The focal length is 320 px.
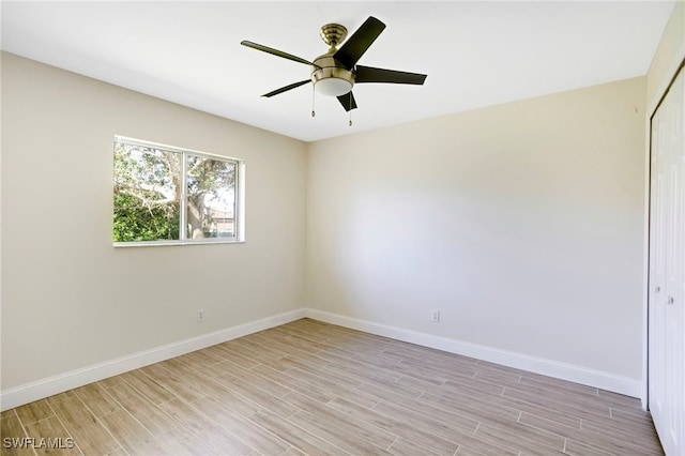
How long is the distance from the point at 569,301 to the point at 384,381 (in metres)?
1.78

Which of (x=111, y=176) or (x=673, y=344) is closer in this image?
(x=673, y=344)

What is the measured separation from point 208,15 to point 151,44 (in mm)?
591

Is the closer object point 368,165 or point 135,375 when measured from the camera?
point 135,375

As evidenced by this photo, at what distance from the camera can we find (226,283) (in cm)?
379

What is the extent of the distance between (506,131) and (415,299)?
6.62ft

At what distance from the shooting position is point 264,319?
4.21 m

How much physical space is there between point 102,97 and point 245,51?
4.85ft

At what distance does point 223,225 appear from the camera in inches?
153

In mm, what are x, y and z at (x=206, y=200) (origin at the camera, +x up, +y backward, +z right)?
(313, -3699, -1566)

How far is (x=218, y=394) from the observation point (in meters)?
2.57

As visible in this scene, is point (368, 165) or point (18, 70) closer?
point (18, 70)

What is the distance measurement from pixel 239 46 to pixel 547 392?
3.55 m

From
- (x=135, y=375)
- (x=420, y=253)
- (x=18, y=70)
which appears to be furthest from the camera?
(x=420, y=253)

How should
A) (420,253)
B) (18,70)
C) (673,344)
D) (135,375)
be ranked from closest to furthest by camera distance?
(673,344), (18,70), (135,375), (420,253)

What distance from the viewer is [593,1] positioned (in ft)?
5.68

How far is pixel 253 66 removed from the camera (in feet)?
8.12

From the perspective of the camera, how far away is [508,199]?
314cm

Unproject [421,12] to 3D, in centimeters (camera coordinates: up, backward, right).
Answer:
(122, -183, 45)

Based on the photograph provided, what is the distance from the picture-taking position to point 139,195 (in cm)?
311

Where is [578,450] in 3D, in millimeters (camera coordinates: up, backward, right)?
(-1354, -1966, 1439)

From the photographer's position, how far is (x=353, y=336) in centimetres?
398

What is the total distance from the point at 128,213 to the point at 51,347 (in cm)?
121
